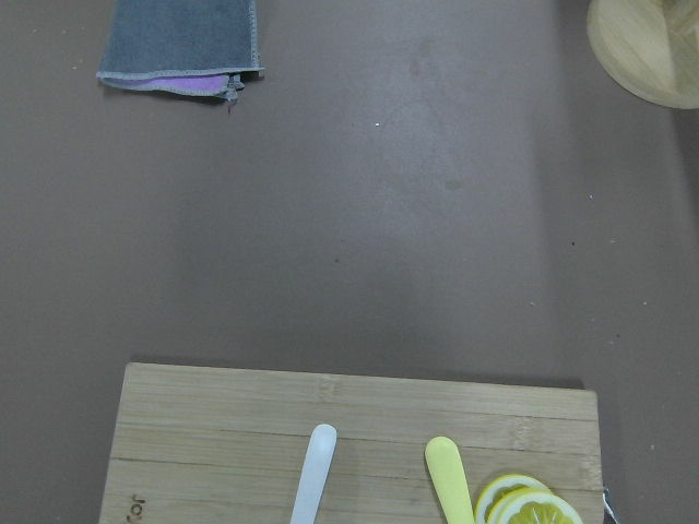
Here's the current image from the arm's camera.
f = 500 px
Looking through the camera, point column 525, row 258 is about 15.4 in away.
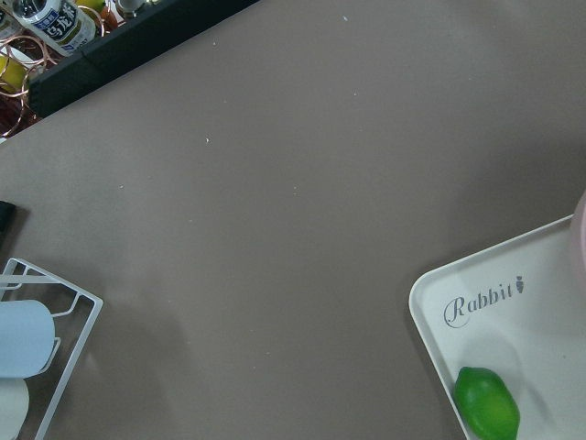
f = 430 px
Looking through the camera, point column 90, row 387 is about 19.0 in away.
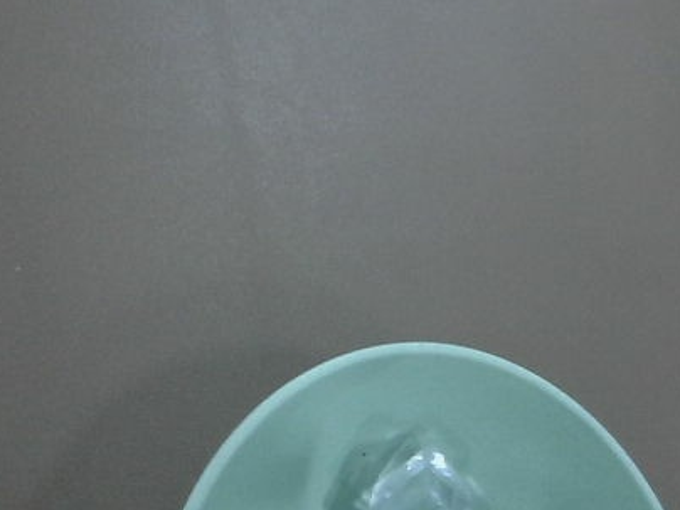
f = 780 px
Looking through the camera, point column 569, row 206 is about 12.4 in away.
